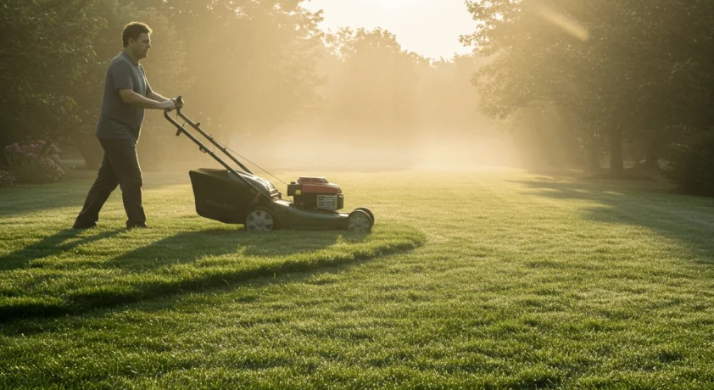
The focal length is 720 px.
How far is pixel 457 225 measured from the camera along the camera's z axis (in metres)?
11.8

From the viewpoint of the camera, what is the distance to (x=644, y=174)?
36.2 metres

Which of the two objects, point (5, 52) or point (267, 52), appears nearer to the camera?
point (5, 52)

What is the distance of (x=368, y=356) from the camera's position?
4.39 metres

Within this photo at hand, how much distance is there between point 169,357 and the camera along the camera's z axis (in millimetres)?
4323

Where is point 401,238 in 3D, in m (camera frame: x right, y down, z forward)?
(0.58, 0.57, 9.49)

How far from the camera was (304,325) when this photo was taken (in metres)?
5.11

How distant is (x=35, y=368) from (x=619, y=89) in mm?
25525

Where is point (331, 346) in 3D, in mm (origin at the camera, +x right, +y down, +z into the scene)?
(-159, 959, 4581)

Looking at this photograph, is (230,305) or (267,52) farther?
(267,52)

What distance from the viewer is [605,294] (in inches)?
249

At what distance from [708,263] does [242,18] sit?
47.2 meters

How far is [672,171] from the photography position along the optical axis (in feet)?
80.5

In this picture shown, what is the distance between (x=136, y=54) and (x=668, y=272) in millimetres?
6785

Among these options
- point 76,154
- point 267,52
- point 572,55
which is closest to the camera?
point 572,55

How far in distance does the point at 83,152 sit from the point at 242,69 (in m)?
17.4

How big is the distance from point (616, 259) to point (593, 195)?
547 inches

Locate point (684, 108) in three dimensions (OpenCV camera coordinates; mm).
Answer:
(11704, -3104, 25882)

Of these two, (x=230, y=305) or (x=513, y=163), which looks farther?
(x=513, y=163)

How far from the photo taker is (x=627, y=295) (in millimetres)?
6312

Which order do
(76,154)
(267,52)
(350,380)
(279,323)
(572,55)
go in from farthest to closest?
(76,154)
(267,52)
(572,55)
(279,323)
(350,380)

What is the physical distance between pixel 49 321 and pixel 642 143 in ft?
150

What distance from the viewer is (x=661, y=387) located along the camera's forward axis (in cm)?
387
